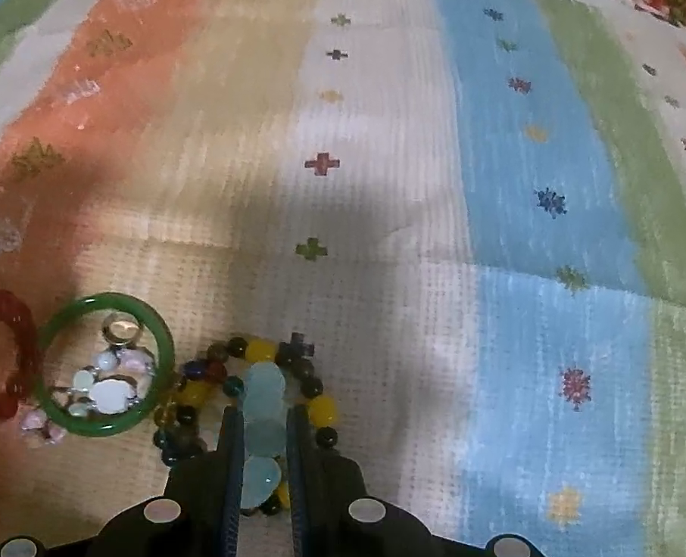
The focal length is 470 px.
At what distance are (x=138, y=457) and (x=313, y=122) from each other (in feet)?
0.70

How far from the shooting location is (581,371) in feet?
0.70

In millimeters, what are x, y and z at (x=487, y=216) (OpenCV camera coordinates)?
(82, -35, 253)

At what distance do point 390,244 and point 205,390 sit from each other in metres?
0.12

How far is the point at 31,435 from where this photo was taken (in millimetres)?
175

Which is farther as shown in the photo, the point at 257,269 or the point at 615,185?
the point at 615,185

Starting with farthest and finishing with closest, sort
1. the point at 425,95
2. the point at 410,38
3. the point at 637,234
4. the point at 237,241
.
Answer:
1. the point at 410,38
2. the point at 425,95
3. the point at 637,234
4. the point at 237,241

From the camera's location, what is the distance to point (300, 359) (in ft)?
0.68

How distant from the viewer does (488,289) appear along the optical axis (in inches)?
9.03

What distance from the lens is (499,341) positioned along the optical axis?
216 millimetres

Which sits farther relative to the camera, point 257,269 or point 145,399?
point 257,269

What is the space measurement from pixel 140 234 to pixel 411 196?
5.89 inches

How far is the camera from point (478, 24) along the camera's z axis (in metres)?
0.36

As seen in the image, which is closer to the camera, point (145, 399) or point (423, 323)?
point (145, 399)

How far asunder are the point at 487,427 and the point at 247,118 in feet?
0.73

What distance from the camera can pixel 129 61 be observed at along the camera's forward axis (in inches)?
11.98

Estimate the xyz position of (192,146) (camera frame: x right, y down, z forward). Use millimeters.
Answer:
(-89, -82, 265)

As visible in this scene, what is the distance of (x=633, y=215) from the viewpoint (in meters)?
0.27

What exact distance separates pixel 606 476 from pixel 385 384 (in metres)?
0.13

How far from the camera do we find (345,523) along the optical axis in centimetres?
7.4

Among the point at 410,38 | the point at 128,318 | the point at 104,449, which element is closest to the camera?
the point at 104,449

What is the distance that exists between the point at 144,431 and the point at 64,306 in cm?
8.2

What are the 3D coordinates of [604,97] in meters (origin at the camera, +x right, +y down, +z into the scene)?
(0.229, -0.156, 0.334)
